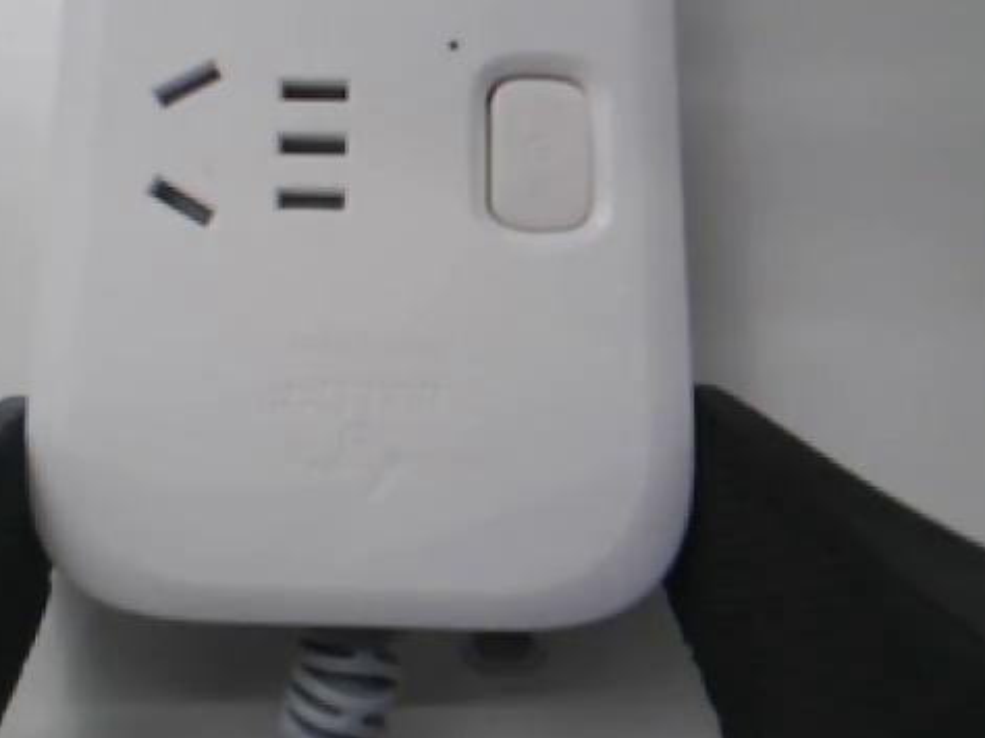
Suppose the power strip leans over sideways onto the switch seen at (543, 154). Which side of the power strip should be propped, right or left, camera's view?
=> right
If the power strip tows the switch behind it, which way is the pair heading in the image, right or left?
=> left
